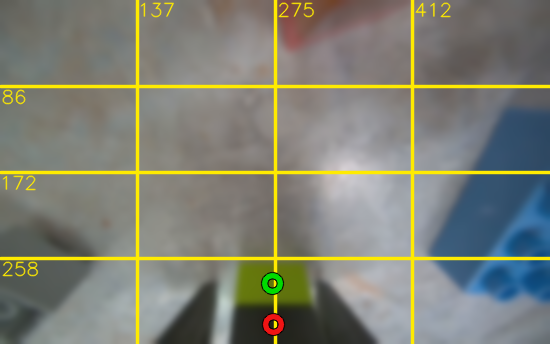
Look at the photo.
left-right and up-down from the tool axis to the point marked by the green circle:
0.2 cm right and 1.8 cm up.
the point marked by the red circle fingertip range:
3.1 cm.
